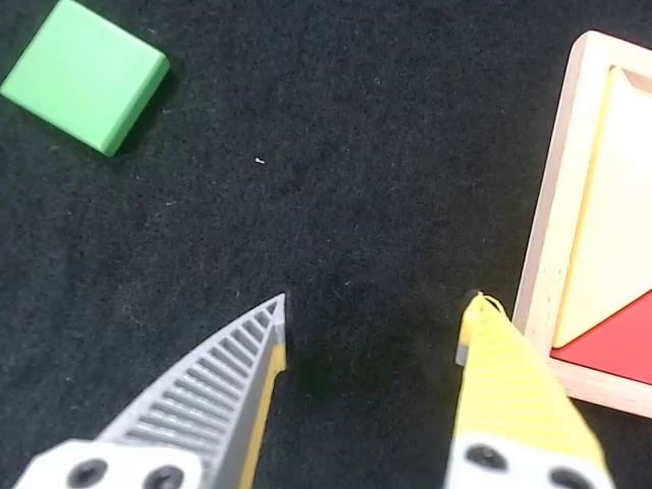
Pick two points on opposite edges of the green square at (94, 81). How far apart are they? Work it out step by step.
True size ≈ 3.8 cm
Edges: (30, 43), (143, 110)
Size in pixels = √((143 − 30)² + (110 − 43)²) = 131 px
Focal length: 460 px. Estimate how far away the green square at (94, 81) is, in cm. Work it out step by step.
Distance = focal length × true size ÷ size in pixels = 460 × 3.8 ÷ 131 = 13.3 cm
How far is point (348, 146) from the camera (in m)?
0.154
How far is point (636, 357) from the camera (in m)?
0.152
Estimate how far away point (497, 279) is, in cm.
15.4
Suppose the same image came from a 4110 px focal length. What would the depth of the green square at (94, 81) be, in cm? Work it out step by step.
Distance = focal length × true size ÷ size in pixels = 4110 × 3.8 ÷ 131 = 119.2 cm
